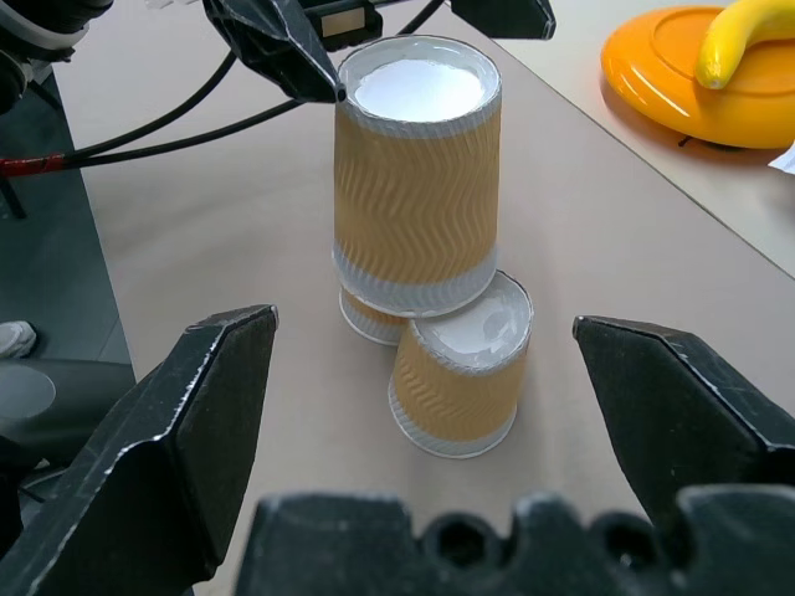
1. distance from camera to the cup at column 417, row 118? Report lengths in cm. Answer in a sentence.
The z-distance from the camera to the cup at column 417, row 118 is 14.7 centimeters.
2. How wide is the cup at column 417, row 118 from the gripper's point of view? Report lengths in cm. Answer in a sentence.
Edge to edge, the cup at column 417, row 118 spans 5.9 centimeters.
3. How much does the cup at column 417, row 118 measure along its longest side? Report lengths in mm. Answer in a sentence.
From one end to the other, the cup at column 417, row 118 is roughly 103 millimeters.
